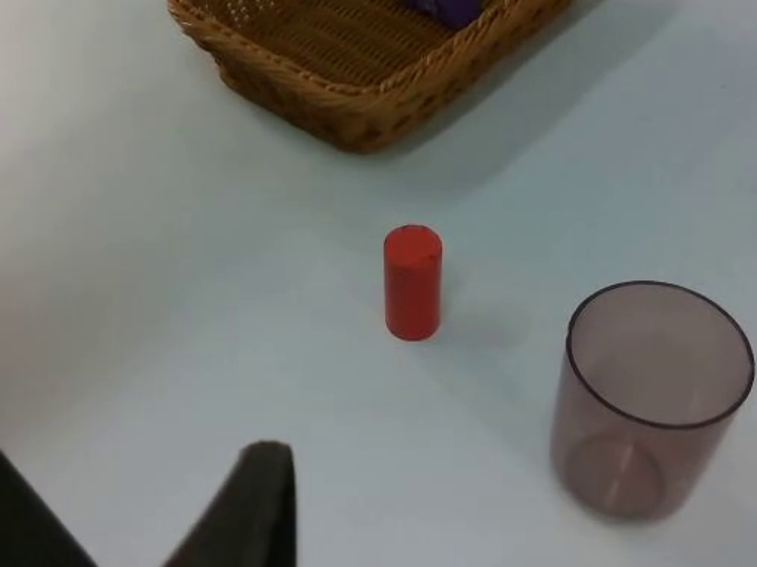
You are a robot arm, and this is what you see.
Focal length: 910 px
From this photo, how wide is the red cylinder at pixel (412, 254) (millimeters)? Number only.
27
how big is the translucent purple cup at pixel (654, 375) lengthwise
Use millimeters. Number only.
106
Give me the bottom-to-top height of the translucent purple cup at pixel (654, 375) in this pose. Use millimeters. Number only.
97
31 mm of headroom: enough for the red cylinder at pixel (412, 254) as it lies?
no
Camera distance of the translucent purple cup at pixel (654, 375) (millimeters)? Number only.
394
